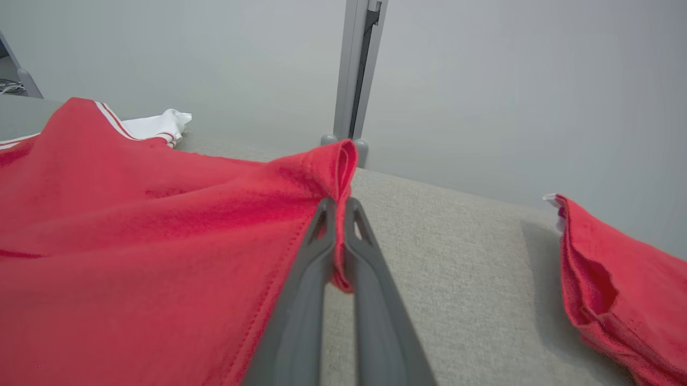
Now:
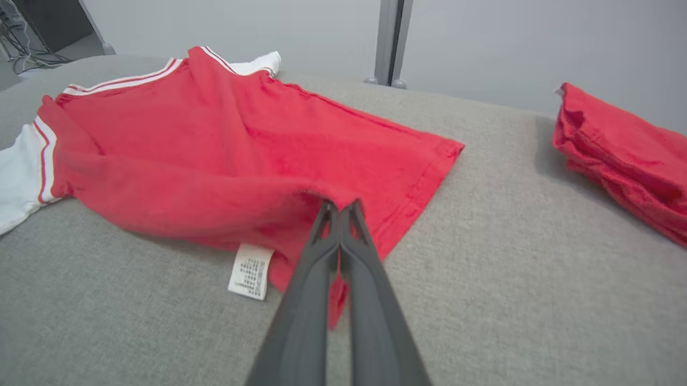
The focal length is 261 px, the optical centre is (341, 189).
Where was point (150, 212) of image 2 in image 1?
out of view
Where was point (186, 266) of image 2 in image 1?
out of view
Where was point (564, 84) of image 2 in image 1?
[563, 199]
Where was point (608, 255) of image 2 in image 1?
out of view
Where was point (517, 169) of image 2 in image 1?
[517, 340]
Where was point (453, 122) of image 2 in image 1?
[425, 242]
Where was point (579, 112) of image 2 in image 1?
[598, 264]
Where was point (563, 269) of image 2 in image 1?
out of view
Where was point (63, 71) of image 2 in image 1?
out of view
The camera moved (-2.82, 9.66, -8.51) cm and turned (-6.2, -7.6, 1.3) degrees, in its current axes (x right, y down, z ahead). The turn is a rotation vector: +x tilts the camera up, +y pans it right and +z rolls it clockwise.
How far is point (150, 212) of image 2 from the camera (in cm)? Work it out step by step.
Match in image 1: out of view, so can't triangulate
Depth by eye ≈ 18.2 cm
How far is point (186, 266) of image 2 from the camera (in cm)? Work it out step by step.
Match in image 1: out of view, so can't triangulate
Depth by eye ≈ 17.9 cm
